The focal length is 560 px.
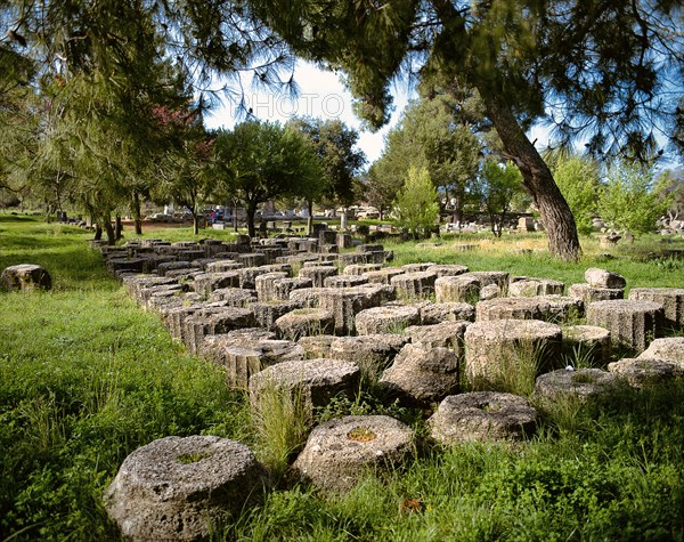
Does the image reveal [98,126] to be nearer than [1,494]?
No

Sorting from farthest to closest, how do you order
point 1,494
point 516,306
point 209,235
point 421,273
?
point 209,235 → point 421,273 → point 516,306 → point 1,494

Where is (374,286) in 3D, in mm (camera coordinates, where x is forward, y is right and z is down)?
(8430, 491, 241)

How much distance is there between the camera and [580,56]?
5461 mm

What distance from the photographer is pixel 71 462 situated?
11.5ft

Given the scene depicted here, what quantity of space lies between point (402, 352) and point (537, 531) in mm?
2746

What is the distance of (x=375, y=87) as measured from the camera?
6348 millimetres

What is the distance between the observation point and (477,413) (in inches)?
151

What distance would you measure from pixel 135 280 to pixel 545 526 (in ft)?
34.1

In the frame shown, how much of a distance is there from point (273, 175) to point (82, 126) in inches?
897

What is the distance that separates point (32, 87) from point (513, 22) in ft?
15.9

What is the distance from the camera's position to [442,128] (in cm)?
3716

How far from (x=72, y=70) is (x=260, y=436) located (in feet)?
13.0

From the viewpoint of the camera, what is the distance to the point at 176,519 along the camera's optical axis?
274 centimetres

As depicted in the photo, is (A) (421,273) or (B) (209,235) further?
(B) (209,235)

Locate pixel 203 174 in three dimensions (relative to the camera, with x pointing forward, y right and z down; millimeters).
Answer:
(6820, -1694, -1185)

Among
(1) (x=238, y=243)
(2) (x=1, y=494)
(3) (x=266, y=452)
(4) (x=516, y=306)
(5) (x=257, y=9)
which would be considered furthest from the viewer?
(1) (x=238, y=243)

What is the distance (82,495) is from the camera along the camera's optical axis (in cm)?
303

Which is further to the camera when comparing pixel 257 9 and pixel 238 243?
pixel 238 243

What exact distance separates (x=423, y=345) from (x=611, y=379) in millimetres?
1607

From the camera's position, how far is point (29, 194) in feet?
83.6

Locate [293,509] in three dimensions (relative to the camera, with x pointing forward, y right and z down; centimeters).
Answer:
(295, -26, 126)

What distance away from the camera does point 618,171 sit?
18.4 metres
